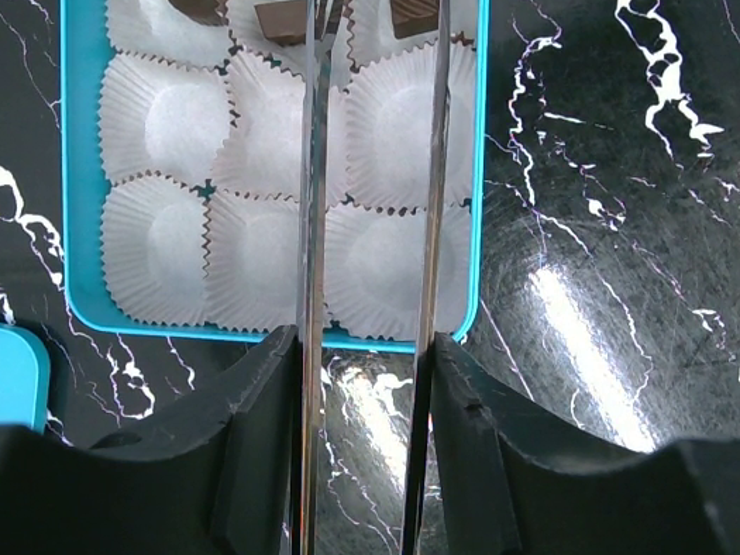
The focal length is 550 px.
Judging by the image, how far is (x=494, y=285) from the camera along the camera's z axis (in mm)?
269

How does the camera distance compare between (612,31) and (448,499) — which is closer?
(448,499)

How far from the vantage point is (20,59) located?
307mm

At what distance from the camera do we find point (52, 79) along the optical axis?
11.99 inches

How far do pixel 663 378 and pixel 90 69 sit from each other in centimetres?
30.9

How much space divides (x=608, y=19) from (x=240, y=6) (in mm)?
171

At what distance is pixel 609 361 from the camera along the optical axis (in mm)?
262

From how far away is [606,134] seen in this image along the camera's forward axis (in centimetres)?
25.4

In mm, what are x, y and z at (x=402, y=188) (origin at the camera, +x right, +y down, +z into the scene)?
(15, -41, 251)

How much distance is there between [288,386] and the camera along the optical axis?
0.423 feet

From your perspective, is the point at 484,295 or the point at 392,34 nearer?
the point at 392,34

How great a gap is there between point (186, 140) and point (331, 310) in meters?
0.107

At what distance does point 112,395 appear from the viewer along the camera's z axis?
0.314 metres

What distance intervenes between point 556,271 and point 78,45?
24.7 cm

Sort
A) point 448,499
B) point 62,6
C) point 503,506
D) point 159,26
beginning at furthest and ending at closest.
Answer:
point 159,26
point 62,6
point 448,499
point 503,506

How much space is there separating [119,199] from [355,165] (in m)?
0.118

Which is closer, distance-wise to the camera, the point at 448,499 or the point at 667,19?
the point at 448,499

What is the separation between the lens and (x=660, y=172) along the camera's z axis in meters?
0.251

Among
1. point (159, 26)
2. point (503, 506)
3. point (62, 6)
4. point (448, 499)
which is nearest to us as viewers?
point (503, 506)

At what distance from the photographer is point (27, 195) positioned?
31.4 cm

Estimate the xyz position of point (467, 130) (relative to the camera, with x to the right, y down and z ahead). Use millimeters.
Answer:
(45, -68, 252)

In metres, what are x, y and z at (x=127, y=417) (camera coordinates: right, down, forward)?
(-0.138, 0.080, 0.313)

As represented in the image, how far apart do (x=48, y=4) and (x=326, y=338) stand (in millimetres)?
246
